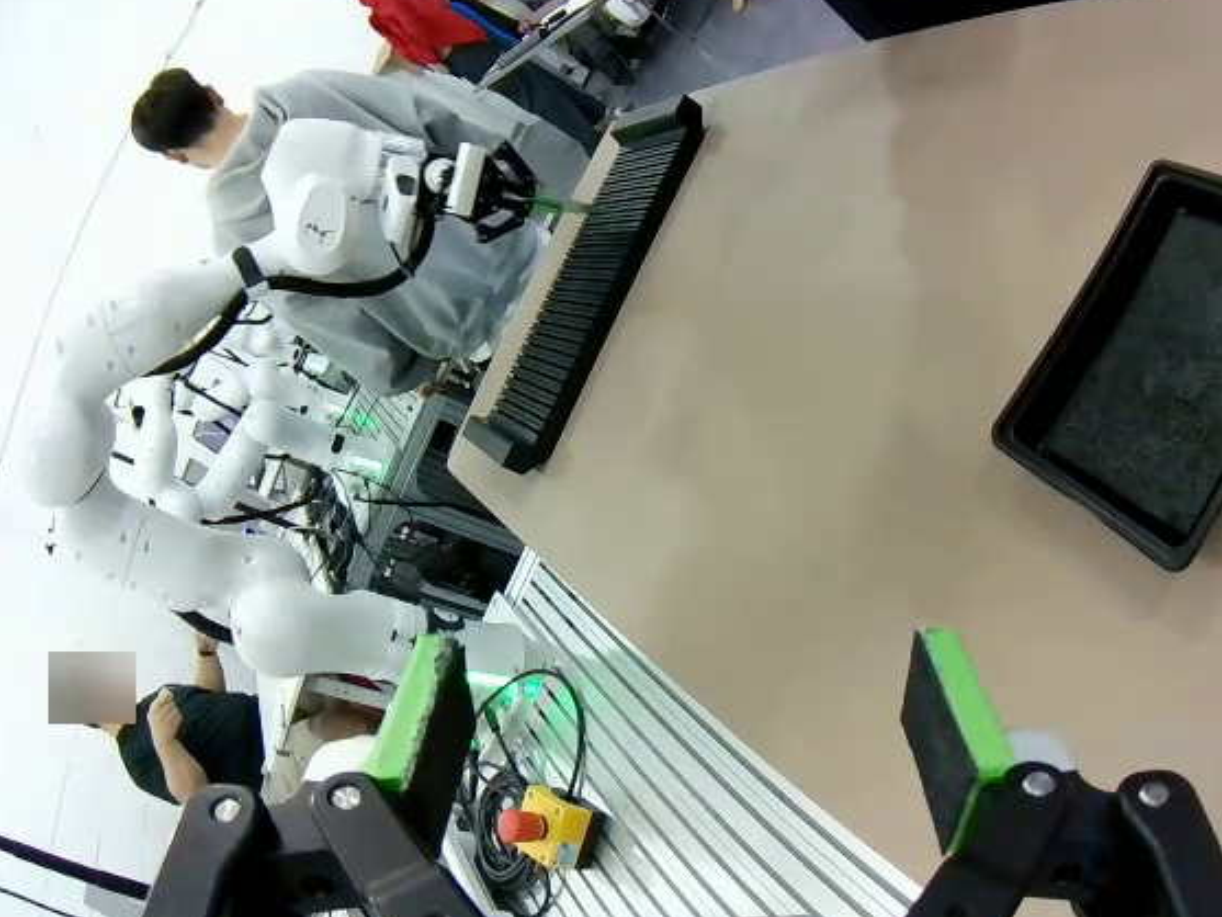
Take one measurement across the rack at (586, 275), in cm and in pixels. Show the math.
Real size ≈ 47.0 cm
Edge pixels: (497, 461), (676, 102)
Size in pixels = √((676 − 497)² + (461 − 102)²) = 401 px
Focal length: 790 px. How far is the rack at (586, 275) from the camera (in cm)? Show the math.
Depth = focal length × real size ÷ size in pixels = 790 × 47.0 ÷ 401 = 92.6 cm
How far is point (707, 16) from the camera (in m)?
3.375
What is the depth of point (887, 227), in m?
0.574
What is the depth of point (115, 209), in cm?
371.9
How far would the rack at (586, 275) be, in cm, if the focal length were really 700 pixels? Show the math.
Depth = focal length × real size ÷ size in pixels = 700 × 47.0 ÷ 401 = 82.0 cm
